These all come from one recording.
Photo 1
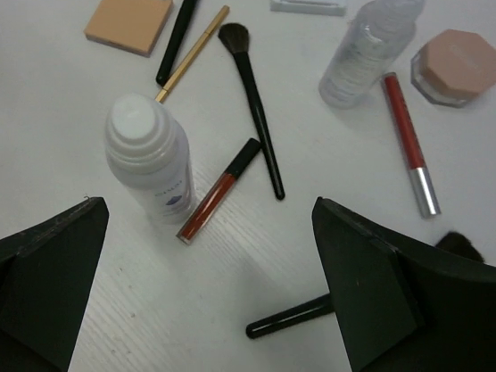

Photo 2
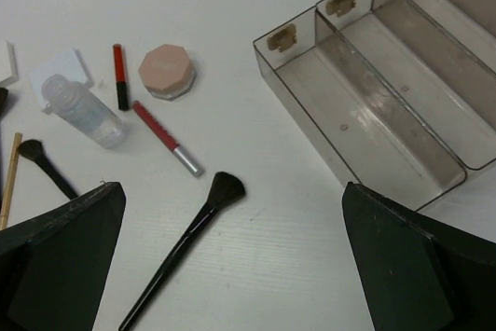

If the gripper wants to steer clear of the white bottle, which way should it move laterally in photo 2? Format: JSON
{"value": "right"}
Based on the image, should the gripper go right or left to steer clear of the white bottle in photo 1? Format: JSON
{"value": "left"}
